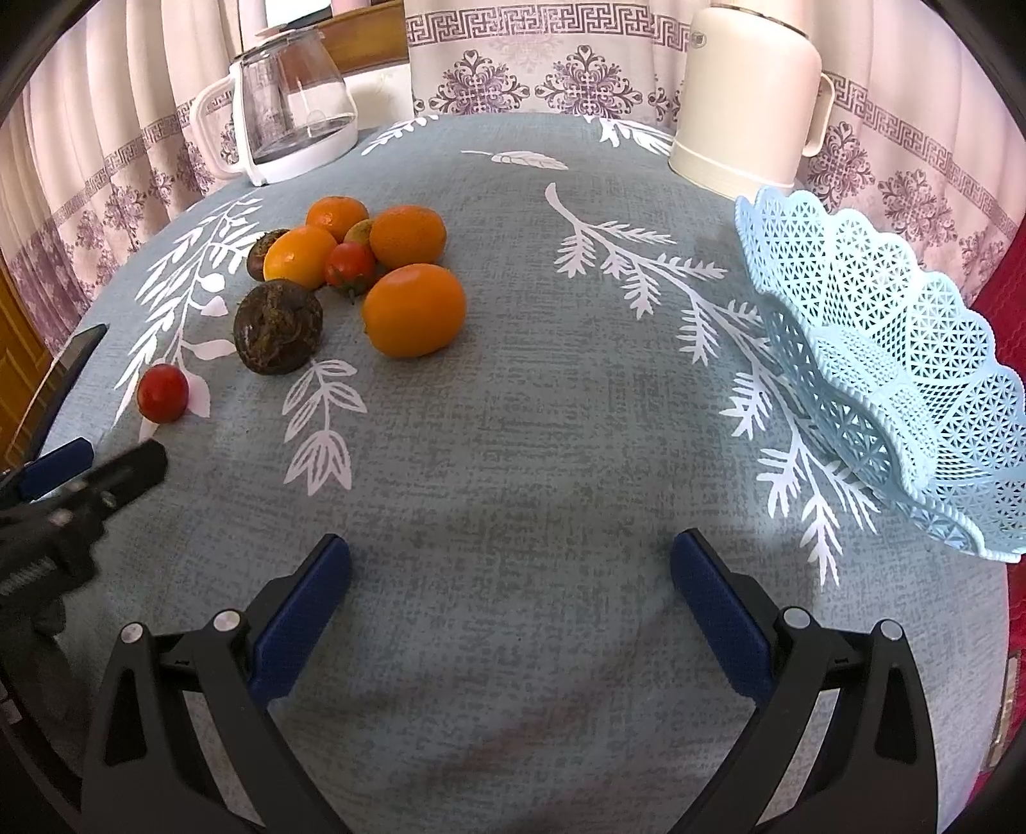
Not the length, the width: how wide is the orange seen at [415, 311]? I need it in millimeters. 41 millimetres
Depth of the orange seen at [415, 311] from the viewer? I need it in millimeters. Looks like 139 millimetres.
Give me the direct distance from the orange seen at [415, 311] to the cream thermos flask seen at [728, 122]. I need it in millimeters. Somewhere around 307 millimetres.
